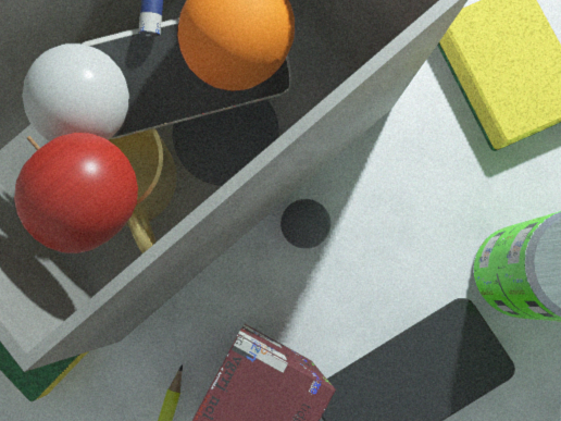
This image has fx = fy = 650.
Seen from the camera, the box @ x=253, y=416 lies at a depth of 0.356 meters.
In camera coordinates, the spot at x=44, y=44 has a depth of 0.459 meters.
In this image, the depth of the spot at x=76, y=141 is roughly 0.355 meters.
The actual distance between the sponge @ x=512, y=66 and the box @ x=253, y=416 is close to 0.345 meters.
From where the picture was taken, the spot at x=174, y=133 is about 0.540 meters away.
